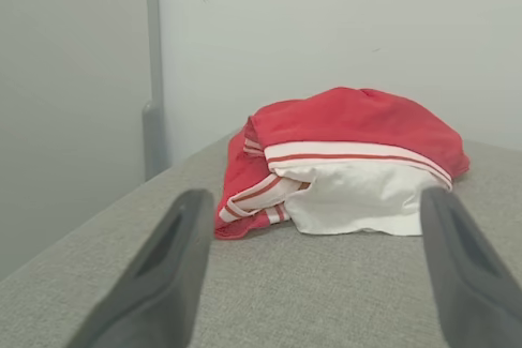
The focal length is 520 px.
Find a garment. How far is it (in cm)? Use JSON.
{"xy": [340, 153], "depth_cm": 38.0}
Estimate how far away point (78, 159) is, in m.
0.809
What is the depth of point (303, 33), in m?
0.808
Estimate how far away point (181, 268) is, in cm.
8.3
